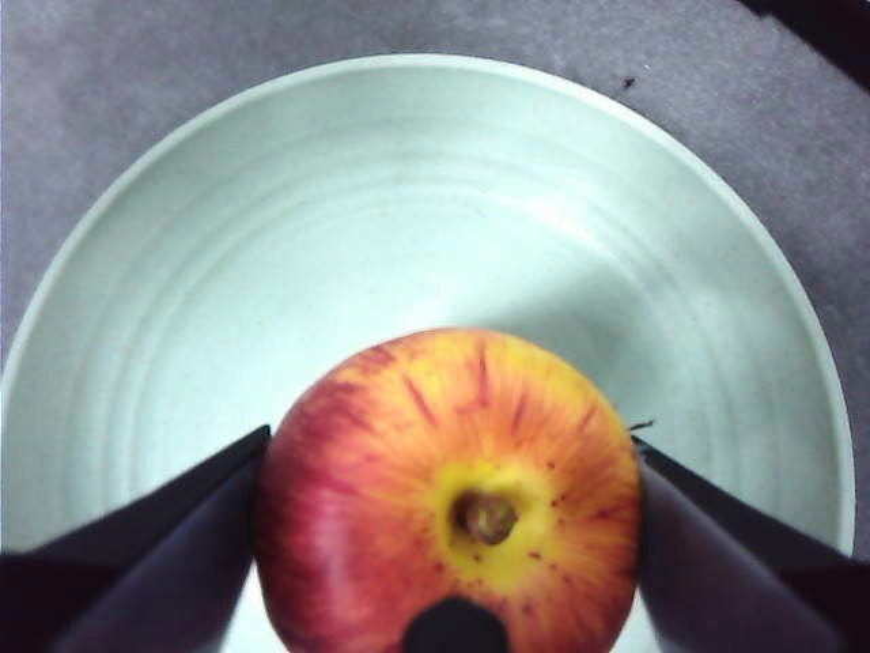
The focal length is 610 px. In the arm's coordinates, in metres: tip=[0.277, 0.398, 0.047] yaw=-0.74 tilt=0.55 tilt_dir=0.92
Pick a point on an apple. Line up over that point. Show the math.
Apple: pixel (454, 463)
Where the gripper would land: (445, 443)
Offset right in the picture ≈ 0.003 m
Offset up in the picture ≈ -0.002 m
Picture right, in the arm's axes = (cos(yaw), sin(yaw)) = (cos(-0.74), sin(-0.74)) = (0.738, -0.674)
Picture up, in the arm's axes = (-sin(yaw), cos(yaw)) = (0.674, 0.738)
Move = offset right × picture right + offset up × picture up = 0.003 × (0.738, -0.674) + (-0.002) × (0.674, 0.738) = (0.001, -0.003) m
Goal = tip + move = (0.277, 0.398) + (0.001, -0.003) = (0.278, 0.395) m
Length of the move = √(0.001² + (-0.003)²) = 0.003 m
Lined up to begin with (within 0.02 m)? 0.003 < 0.02, so yes
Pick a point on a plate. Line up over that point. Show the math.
Plate: pixel (358, 203)
Where the gripper would land: (445, 443)
Offset right in the picture ≈ -0.027 m
Offset up in the picture ≈ 0.066 m
Picture right, in the arm's axes = (cos(yaw), sin(yaw)) = (cos(-0.74), sin(-0.74)) = (0.738, -0.674)
Picture up, in the arm's axes = (-sin(yaw), cos(yaw)) = (0.674, 0.738)
Move = offset right × picture right + offset up × picture up = -0.027 × (0.738, -0.674) + 0.066 × (0.674, 0.738) = (0.025, 0.067) m
Goal = tip + move = (0.277, 0.398) + (0.025, 0.067) = (0.302, 0.465) m
Length of the move = √(0.025² + 0.067²) = 0.072 m
Lined up to begin with (within 0.02 m)? 0.072 ≥ 0.02, so no
